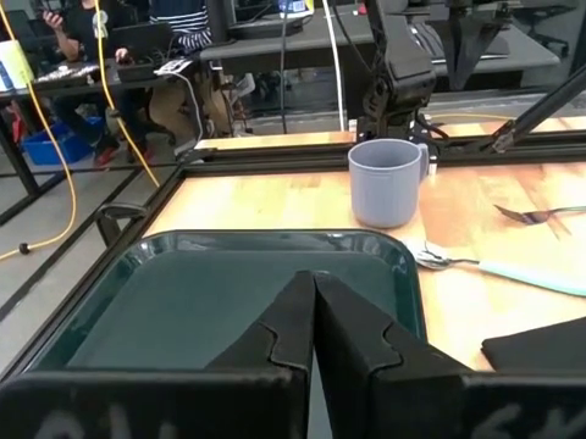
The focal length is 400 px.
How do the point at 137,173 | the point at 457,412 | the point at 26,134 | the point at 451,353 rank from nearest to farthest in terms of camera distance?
the point at 457,412 → the point at 451,353 → the point at 137,173 → the point at 26,134

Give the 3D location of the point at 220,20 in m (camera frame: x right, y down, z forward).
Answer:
(-0.179, -0.488, 0.959)

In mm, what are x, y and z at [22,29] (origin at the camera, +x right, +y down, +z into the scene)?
(-2090, -1466, 2947)

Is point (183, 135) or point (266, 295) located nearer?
point (266, 295)

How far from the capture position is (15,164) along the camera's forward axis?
251.1 centimetres

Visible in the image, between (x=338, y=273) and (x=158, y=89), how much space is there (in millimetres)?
2269

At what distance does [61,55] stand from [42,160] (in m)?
0.812

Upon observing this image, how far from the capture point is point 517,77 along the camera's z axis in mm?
838

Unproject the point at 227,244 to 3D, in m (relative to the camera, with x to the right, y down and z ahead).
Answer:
(-0.084, 0.032, 0.500)

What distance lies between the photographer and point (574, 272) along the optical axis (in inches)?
16.20

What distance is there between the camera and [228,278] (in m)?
0.451

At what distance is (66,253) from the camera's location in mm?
2014

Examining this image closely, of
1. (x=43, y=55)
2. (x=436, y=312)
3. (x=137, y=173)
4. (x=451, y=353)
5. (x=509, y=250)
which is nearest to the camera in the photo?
(x=451, y=353)

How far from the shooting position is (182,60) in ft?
6.146

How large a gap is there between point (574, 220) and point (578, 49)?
334.5 cm

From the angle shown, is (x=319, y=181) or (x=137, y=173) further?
(x=137, y=173)

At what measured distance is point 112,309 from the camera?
16.90 inches

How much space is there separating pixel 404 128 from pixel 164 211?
0.395 metres

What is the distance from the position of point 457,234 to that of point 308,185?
0.239 m

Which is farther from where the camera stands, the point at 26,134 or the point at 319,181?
the point at 26,134

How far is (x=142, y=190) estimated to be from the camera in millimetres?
2476

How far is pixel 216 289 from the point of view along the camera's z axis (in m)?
0.439

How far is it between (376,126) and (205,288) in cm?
37.5
